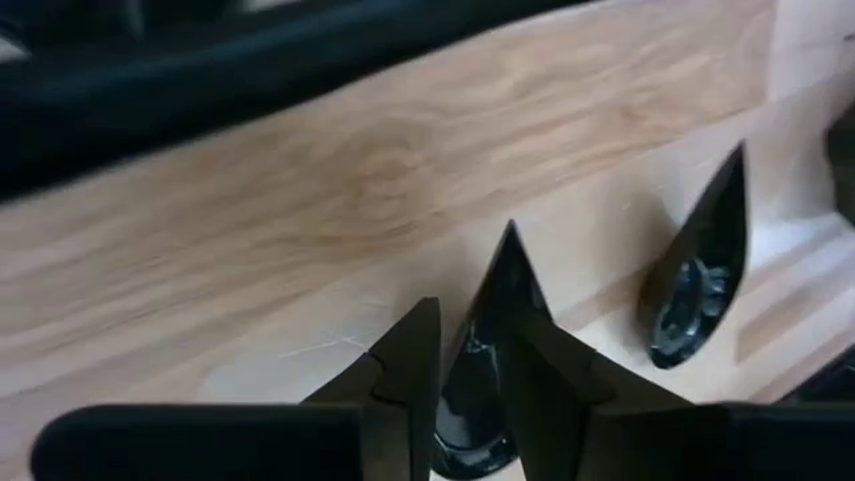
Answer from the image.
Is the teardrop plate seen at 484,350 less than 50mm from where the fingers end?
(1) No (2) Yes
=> 2
